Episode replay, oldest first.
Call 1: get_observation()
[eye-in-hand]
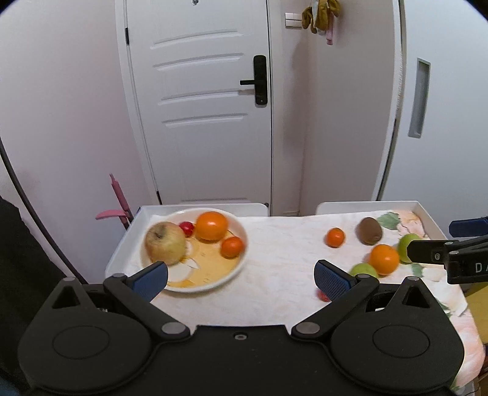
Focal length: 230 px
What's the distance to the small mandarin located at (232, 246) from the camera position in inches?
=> 14.4 in
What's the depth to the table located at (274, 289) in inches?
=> 13.1 in
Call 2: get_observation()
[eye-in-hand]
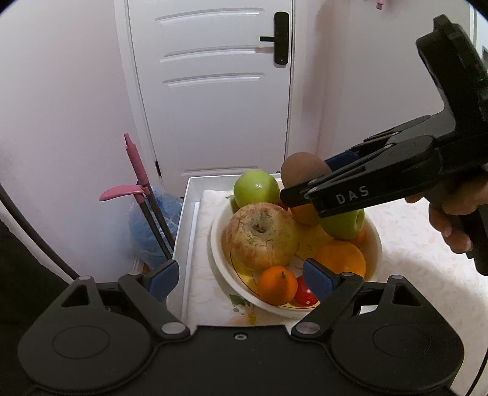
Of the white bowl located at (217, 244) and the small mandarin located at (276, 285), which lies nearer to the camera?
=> the small mandarin
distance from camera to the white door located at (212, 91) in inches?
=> 39.1 in
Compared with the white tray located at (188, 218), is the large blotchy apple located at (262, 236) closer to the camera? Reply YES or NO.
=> YES
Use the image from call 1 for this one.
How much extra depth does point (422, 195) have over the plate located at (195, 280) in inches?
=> 6.4 in
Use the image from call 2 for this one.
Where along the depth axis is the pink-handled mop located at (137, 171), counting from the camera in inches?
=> 15.8 in
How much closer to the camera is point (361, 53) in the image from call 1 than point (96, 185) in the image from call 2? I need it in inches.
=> 12.0 in
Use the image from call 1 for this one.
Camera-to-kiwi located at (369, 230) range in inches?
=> 15.1 in
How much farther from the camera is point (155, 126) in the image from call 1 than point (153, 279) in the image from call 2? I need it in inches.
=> 42.7 in
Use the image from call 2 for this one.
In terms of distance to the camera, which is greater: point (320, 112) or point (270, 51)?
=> point (320, 112)
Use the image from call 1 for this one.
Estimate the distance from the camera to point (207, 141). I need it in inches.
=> 49.2 in
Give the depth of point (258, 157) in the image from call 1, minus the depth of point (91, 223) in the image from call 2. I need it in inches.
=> 24.1 in
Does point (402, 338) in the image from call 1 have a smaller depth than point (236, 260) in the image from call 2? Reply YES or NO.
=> YES
